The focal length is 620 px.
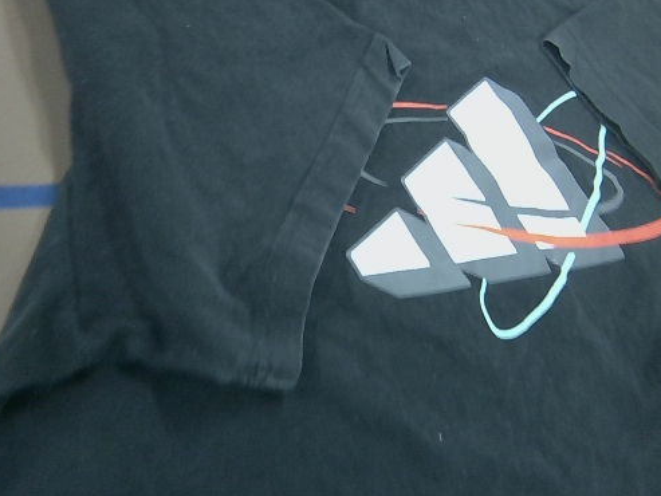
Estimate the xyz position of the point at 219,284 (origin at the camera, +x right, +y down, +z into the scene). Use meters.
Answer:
(-0.049, 0.016, 0.274)

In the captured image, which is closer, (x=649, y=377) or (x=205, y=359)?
(x=205, y=359)

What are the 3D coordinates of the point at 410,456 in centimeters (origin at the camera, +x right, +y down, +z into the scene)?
(3.7, 9.7, 29.1)

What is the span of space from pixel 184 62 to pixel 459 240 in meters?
0.163

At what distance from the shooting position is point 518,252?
1.103ft

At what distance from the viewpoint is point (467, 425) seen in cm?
30.4

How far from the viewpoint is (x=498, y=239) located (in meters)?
0.334

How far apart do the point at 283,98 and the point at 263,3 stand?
2.01 inches

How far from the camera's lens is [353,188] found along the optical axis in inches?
12.12

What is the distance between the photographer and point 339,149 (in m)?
0.312

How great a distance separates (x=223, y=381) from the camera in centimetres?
26.6

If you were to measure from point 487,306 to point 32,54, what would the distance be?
9.76 inches

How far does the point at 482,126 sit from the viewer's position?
345mm

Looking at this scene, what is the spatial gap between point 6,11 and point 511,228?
0.268m

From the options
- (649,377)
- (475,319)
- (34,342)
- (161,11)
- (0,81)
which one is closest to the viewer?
(34,342)

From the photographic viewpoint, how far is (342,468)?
27.9 cm

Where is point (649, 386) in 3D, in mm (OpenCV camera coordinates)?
(176, 77, 345)

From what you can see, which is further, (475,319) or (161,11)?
(475,319)

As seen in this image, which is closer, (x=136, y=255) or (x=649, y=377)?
(x=136, y=255)

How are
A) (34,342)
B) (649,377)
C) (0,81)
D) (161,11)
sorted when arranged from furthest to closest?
(649,377) → (161,11) → (0,81) → (34,342)

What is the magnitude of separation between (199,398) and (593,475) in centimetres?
20.7

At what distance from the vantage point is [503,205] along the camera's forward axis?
1.113 ft

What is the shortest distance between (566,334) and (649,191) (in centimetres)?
11.1
